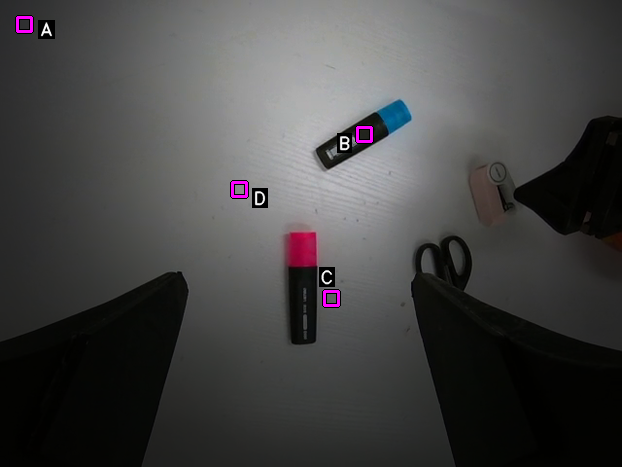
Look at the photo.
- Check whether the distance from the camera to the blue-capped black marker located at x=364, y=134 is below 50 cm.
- Yes.
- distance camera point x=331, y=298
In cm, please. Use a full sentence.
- By my estimate, point x=331, y=298 is 37.0 cm from the camera.
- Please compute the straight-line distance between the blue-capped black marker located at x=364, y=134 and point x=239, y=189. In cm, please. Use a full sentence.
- Point x=239, y=189 lies at a distance from the blue-capped black marker located at x=364, y=134 of about 13.2 cm.
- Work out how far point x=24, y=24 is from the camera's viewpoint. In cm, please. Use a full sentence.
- Point x=24, y=24 appears at a camera distance of 31.3 cm.
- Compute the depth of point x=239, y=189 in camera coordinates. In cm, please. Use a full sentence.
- Point x=239, y=189 lies at roughly 35.2 cm from the camera.
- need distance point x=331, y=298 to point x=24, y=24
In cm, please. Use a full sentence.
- A string stretched from point x=331, y=298 to point x=24, y=24 would measure 35.3 cm.
